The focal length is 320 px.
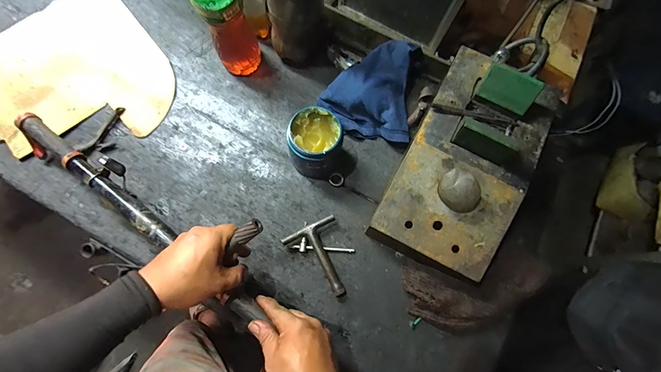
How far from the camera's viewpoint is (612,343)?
470 mm

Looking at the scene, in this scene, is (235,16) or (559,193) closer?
(235,16)

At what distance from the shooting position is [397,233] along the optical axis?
0.485 m

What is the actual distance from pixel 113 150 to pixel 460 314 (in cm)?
67.8

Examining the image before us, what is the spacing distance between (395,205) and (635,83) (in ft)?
4.791

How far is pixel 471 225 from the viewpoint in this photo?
47.3 cm

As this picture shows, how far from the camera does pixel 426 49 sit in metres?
0.650

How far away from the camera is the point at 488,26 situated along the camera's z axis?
696 millimetres

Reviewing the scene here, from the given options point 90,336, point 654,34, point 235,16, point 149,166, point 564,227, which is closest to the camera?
point 90,336

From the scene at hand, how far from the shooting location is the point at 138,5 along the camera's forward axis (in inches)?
27.11

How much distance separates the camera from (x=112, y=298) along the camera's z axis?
347 mm

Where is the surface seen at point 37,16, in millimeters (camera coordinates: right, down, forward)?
(-610, -352, 661)

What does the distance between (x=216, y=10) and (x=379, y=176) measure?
1.248 feet

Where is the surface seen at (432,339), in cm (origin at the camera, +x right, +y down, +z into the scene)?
(16.6, 25.0, 52.0)

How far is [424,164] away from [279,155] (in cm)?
26.7

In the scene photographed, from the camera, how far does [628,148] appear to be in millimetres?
1306

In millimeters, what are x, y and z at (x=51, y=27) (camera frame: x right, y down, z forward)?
(-574, -325, 654)

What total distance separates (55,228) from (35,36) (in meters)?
1.047

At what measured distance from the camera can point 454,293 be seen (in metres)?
0.513

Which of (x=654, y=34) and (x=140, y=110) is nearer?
(x=140, y=110)

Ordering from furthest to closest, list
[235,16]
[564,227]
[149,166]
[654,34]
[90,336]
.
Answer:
[564,227]
[654,34]
[149,166]
[235,16]
[90,336]

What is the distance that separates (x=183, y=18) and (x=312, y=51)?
294 mm
